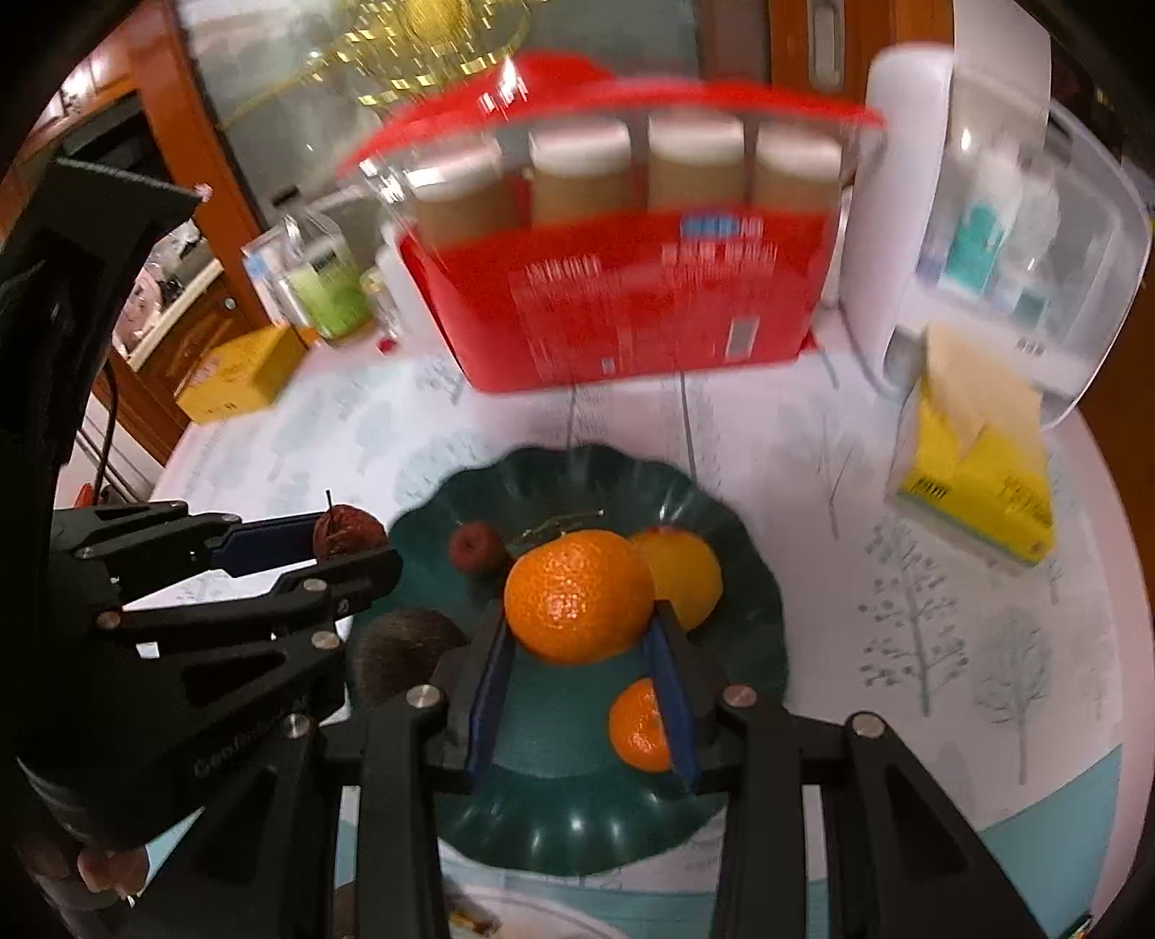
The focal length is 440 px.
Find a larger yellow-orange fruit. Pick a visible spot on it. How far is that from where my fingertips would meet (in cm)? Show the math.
Where the fingertips would meet: at (582, 618), depth ≈ 12.9 cm
Larger yellow-orange fruit: at (579, 598), depth ≈ 10.2 cm
Forward = object depth - fingertip depth = 10.2 - 12.9 = -2.7 cm
Right of the fingertips ≈ -0.1 cm
Down from the fingertips ≈ -1.3 cm
Total distance = √(forward² + right² + down²) = √((-2.7)² + (-0.1)² + (-1.3)²) = 3.0 cm
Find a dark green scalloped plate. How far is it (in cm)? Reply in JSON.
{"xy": [555, 803], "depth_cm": 18.1}
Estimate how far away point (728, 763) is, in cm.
6.4
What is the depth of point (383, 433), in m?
0.341
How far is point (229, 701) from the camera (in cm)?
5.8
